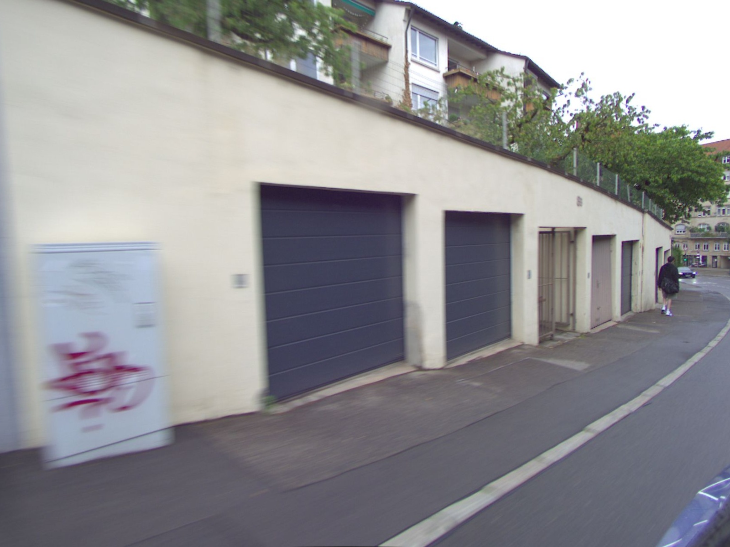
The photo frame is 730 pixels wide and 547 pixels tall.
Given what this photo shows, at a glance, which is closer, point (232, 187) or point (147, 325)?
point (147, 325)

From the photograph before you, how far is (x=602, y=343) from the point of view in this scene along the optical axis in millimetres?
9167

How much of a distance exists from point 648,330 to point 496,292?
545 cm

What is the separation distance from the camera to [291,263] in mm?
4928

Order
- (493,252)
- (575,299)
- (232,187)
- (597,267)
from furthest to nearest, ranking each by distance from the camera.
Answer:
(597,267)
(575,299)
(493,252)
(232,187)

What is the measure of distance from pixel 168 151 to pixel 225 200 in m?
0.63

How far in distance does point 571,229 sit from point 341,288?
716cm

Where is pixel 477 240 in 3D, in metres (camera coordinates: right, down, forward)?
(1.86, -0.53, 7.57)

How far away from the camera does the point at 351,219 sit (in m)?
5.54

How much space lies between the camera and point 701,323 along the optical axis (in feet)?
41.4

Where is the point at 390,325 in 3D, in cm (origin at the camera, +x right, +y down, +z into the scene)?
(35, 68, 617)

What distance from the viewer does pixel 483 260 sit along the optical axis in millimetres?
7791

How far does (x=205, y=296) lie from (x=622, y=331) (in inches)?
395

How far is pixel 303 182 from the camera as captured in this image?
4.79 metres

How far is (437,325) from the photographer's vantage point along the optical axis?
6548mm

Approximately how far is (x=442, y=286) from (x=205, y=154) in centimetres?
382

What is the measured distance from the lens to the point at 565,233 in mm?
10710

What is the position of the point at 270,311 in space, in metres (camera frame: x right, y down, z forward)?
(-0.99, 0.38, 4.72)

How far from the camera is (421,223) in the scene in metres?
6.20

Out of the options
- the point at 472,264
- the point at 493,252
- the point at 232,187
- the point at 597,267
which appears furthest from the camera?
the point at 597,267

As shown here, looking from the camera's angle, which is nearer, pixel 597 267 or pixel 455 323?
pixel 455 323

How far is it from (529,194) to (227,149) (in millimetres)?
5917

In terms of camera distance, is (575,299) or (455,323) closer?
(455,323)
